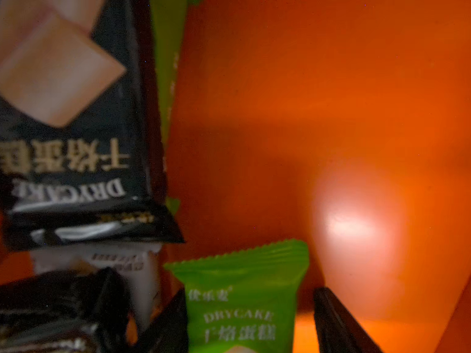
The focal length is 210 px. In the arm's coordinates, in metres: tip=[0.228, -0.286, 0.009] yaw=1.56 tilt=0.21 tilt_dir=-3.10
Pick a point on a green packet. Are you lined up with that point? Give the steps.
Green packet: at (240, 318)
Going straight down, the gripper lands at: (255, 296)
Gap right in the image ≈ -0.005 m
Gap up in the image ≈ 0.002 m
Image right, in the arm's axes = (cos(yaw), sin(yaw)) = (cos(1.56), sin(1.56)) = (0.011, 1.000)
Image up, in the arm's axes = (-sin(yaw), cos(yaw)) = (-1.000, 0.011)
Move = gap right · image right + gap up · image up = -0.005 · (0.011, 1.000) + 0.002 · (-1.000, 0.011) = (-0.002, -0.005) m
New position = tip + move = (0.228, -0.286) + (-0.002, -0.005) = (0.226, -0.291) m
Length of the move = √((-0.002)² + (-0.005)²) = 0.005 m
Lined up (within 0.02 m)? 0.005 < 0.02, so yes
